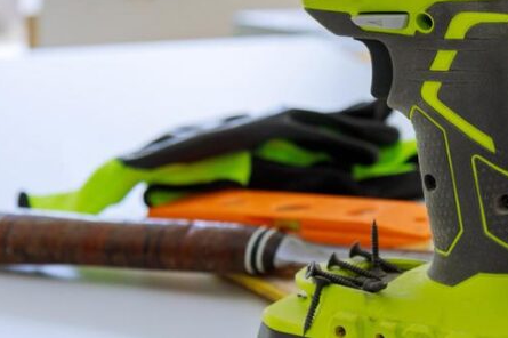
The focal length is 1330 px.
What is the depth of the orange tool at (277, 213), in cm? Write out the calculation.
Opposite edges: (151, 208), (430, 227)
Physical size across the view ≈ 19.6 cm
Apparent size = √((430 - 151)² + (227 - 208)²) = 280 px
Distance = focal length × physical size / apparent size = 1330 × 19.6 / 280 = 93.1 cm
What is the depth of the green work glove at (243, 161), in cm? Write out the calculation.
Opposite edges: (16, 199), (420, 179)
Physical size across the view ≈ 31.1 cm
Apparent size = √((420 - 16)² + (199 - 179)²) = 404 px
Distance = focal length × physical size / apparent size = 1330 × 31.1 / 404 = 102.4 cm
